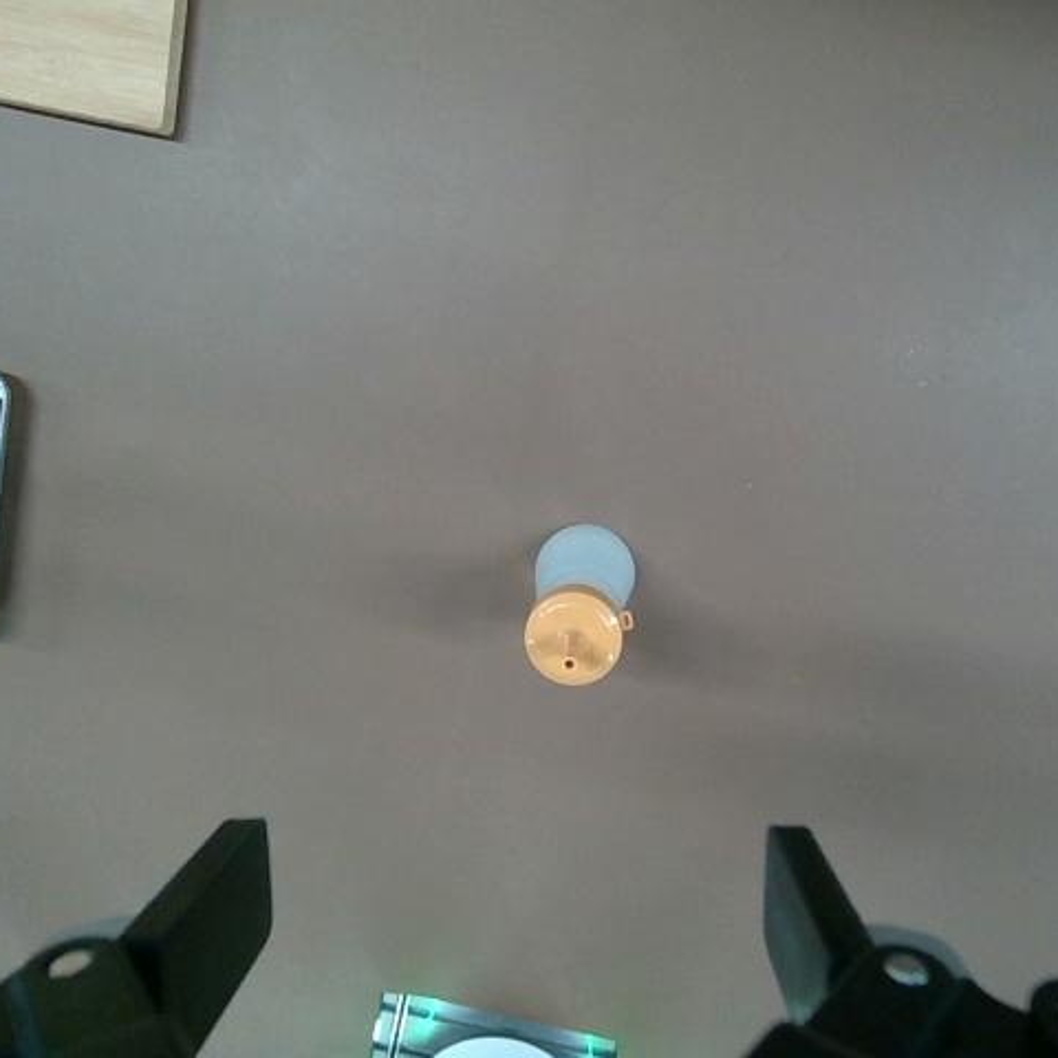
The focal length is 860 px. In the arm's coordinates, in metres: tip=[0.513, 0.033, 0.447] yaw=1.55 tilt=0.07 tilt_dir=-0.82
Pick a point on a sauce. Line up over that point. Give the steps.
Sauce: pixel (580, 602)
Going straight down, the gripper lands at: (592, 512)
Offset right in the image ≈ -0.001 m
Offset up in the image ≈ -0.026 m
Image right, in the arm's axes = (cos(yaw), sin(yaw)) = (cos(1.55), sin(1.55)) = (0.021, 1.000)
Image up, in the arm's axes = (-sin(yaw), cos(yaw)) = (-1.000, 0.021)
Move = offset right · image right + offset up · image up = -0.001 · (0.021, 1.000) + (-0.026) · (-1.000, 0.021) = (0.026, -0.002) m
Goal = tip + move = (0.513, 0.033) + (0.026, -0.002) = (0.539, 0.031) m
Distance to move = √(0.026² + (-0.002)²) = 0.026 m
Lined up before moving (within 0.02 m)? 0.026 ≥ 0.02, so no
